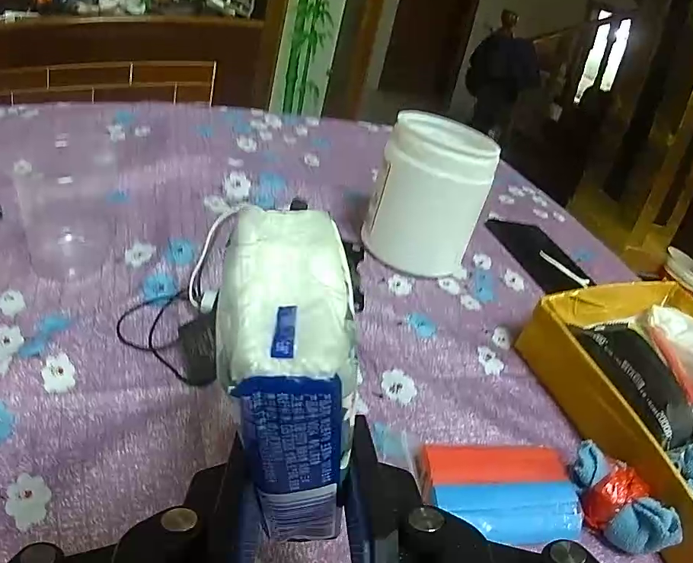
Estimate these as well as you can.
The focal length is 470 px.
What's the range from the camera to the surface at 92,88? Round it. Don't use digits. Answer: Ninety centimetres.
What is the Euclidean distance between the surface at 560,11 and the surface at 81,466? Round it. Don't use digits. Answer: Five hundred seventy-four centimetres.
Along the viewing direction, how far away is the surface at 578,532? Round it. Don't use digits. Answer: Eighteen centimetres.
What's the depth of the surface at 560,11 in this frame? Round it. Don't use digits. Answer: Four hundred twenty-five centimetres.
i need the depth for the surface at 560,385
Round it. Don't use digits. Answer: Twenty-seven centimetres.
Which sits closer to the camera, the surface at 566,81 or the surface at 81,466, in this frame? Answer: The surface at 81,466.
